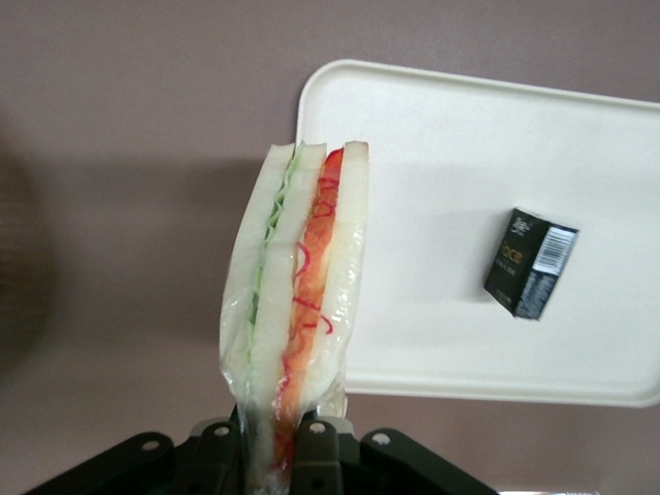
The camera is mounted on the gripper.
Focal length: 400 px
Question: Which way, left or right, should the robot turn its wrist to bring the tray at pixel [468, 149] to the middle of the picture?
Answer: Right

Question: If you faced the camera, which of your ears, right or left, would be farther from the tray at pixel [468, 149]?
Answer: Right

